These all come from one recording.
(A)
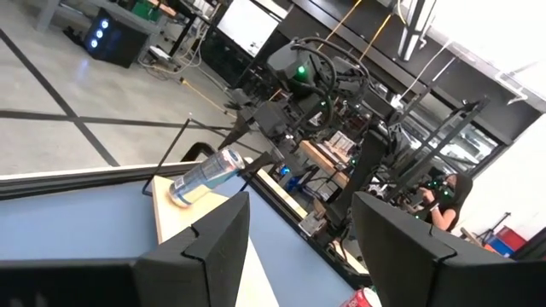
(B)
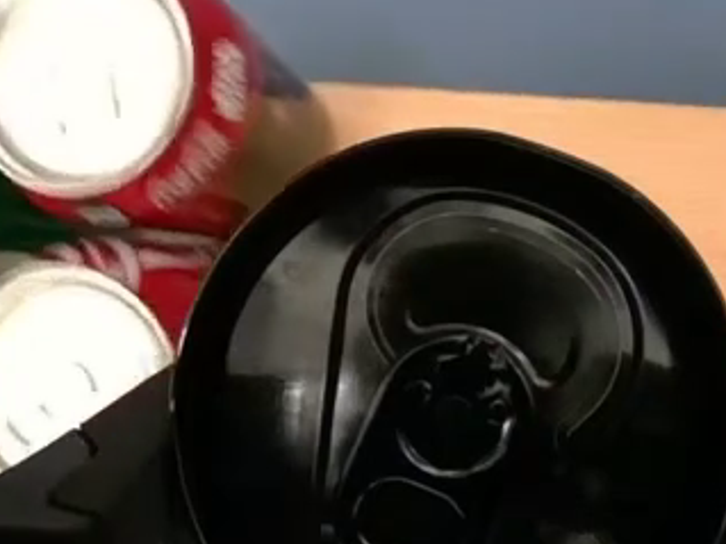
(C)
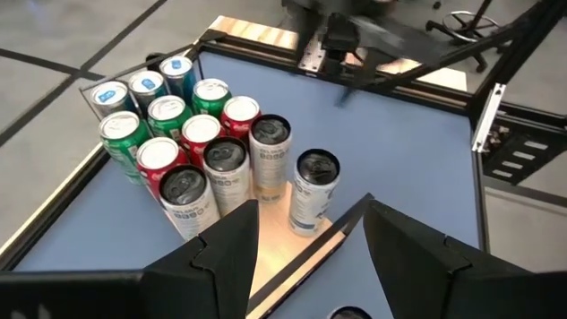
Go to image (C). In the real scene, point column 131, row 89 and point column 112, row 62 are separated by 1.8 metres, point to point.
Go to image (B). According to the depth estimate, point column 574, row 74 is 0.3 metres from the camera.
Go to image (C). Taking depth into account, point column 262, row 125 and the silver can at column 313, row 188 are 0.1 metres apart.
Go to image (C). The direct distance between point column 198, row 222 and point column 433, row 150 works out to 0.5 metres.
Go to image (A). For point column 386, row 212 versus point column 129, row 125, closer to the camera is point column 386, row 212.
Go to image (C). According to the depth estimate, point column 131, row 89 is 0.4 metres from the camera.
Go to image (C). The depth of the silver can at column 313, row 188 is 0.4 metres.
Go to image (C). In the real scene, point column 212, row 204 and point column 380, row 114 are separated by 0.5 metres, point to point.
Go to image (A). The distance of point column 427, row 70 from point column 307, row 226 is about 3.1 metres.
